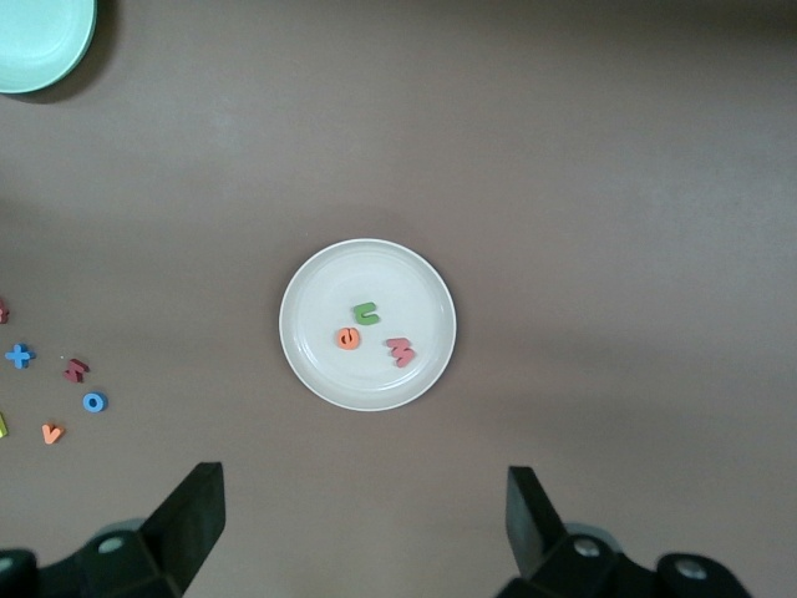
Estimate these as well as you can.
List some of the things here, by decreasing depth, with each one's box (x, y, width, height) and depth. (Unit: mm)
- blue plus sign: [5, 344, 31, 25], 582 mm
- white plate: [279, 239, 177, 172], 549 mm

